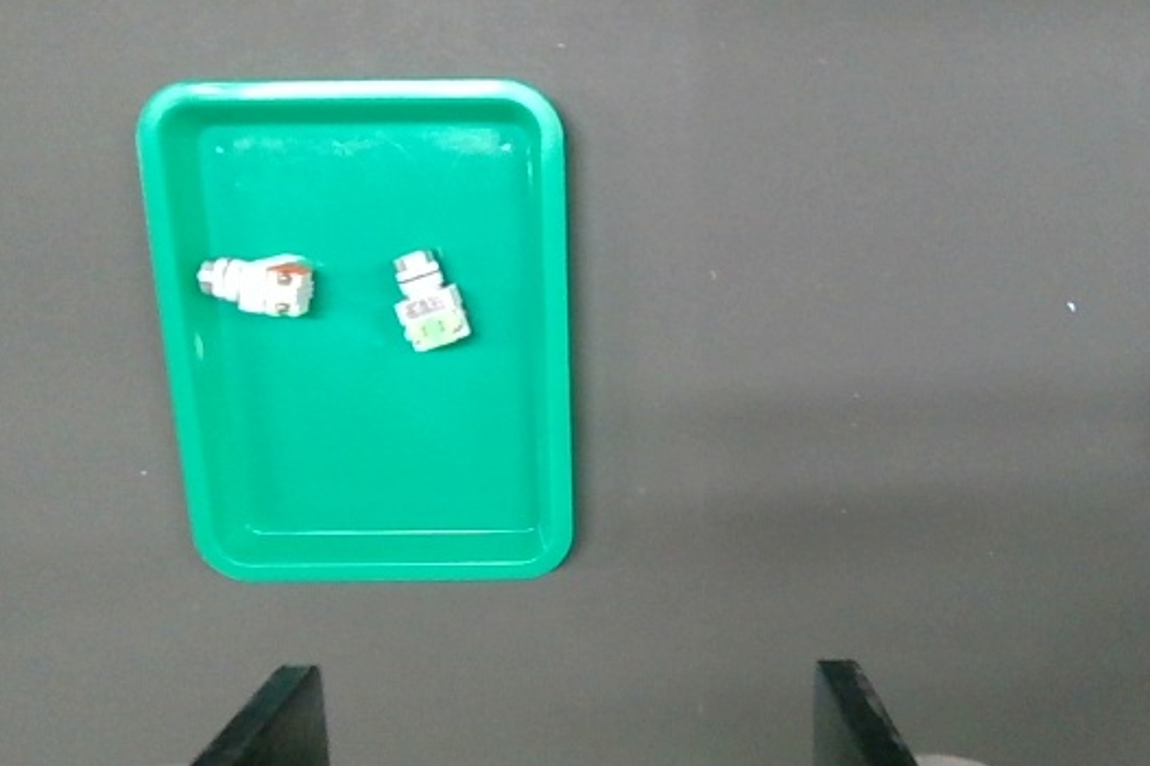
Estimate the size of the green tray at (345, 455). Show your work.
Actual size ≈ 33.3 cm
Edge pixels: (350, 82), (360, 580)
Size in the image = √((360 - 350)² + (580 - 82)²) = 498 px
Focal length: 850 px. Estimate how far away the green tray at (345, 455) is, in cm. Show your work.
Depth = focal length · actual size / size in the image = 850 · 33.3 / 498 = 56.8 cm
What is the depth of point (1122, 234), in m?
0.569
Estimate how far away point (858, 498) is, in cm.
61.4
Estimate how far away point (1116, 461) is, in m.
0.609
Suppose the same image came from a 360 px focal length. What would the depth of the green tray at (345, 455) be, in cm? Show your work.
Depth = focal length · actual size / size in the image = 360 · 33.3 / 498 = 24.1 cm
